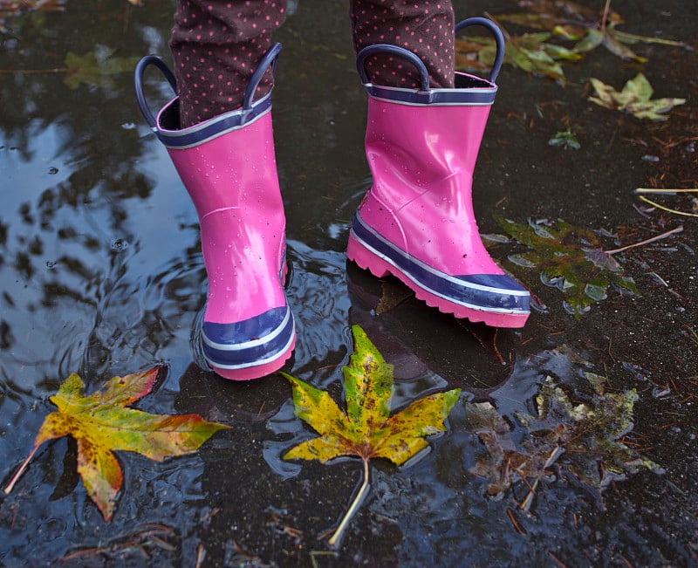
length of the pink rubber boot at [235, 227]: 27 cm
distance from camera to the pink boot sole at [425, 295]: 83 cm
lens-to-boot pull loop at [393, 52] distance: 76 cm
